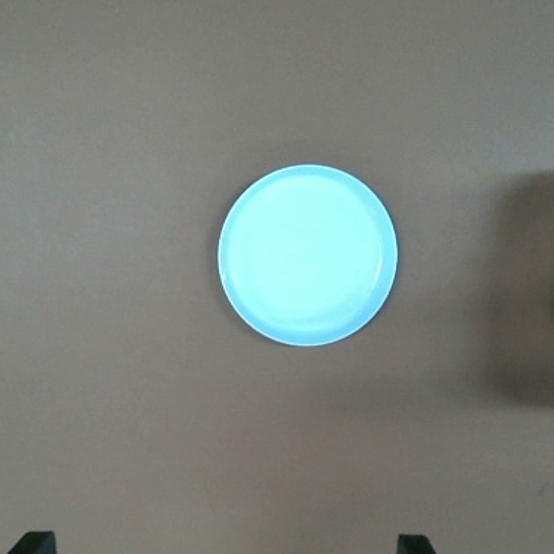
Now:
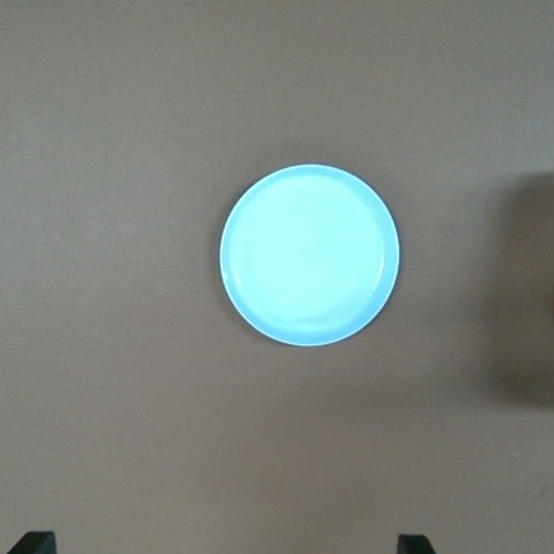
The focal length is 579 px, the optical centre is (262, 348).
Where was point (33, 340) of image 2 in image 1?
[32, 341]
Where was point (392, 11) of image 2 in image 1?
[389, 11]
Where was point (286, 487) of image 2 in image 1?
[285, 487]
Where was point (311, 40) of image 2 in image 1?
[309, 41]
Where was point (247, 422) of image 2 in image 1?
[246, 422]
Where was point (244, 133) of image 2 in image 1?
[242, 133]
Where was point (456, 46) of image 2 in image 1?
[453, 46]
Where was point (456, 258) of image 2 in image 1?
[454, 257]
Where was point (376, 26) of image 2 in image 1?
[373, 26]
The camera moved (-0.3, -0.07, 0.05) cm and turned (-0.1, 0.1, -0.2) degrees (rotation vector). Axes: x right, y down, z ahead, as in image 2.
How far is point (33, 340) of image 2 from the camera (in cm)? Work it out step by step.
In image 1: (32, 341)
Lens distortion: small
With the camera's turn undone = (32, 341) rotated by (0.1, -0.1, 0.2) degrees = (31, 339)
Shift in x = 31 − 33 = -2 px, too small to triangulate
Depth ≈ 62.1 cm
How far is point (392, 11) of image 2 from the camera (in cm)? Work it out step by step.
In image 1: (389, 11)
Lens distortion: small
With the camera's turn undone = (389, 11) rotated by (0.1, -0.1, 0.2) degrees = (389, 10)
Shift in x = 389 − 392 = -3 px, too small to triangulate
Depth ≈ 57.5 cm
